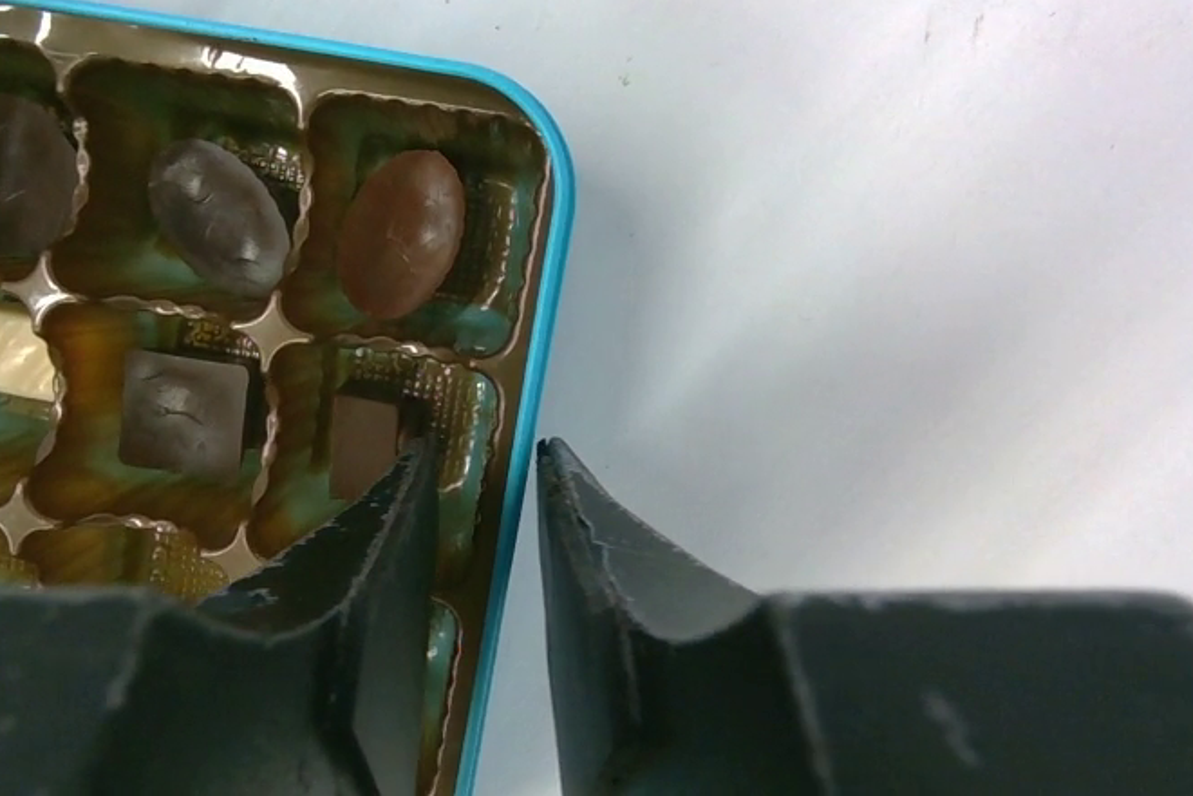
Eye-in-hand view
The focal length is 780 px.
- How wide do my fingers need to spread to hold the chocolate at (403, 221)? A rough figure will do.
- 1 inch
